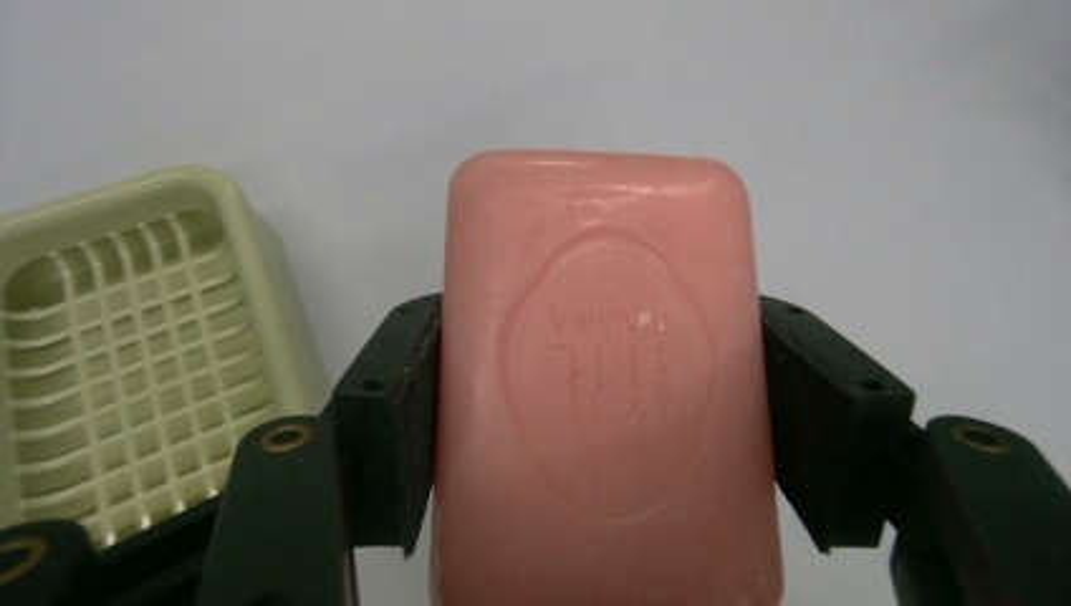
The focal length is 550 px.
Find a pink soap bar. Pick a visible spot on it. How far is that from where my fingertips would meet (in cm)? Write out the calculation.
Where the fingertips would meet: at (582, 339), depth ≈ 11.4 cm
Pink soap bar: at (604, 473), depth ≈ 7.7 cm
Forward = object depth - fingertip depth = 7.7 - 11.4 = -3.7 cm
Right of the fingertips ≈ 0.0 cm
Down from the fingertips ≈ 1.6 cm
Straight-line distance = √(forward² + right² + down²) = √((-3.7)² + 0.0² + 1.6²) = 4.0 cm
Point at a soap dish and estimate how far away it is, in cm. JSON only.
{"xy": [157, 357], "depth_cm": 16.5}
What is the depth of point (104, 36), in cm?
23.9
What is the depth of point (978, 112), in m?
0.249
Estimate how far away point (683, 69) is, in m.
0.249
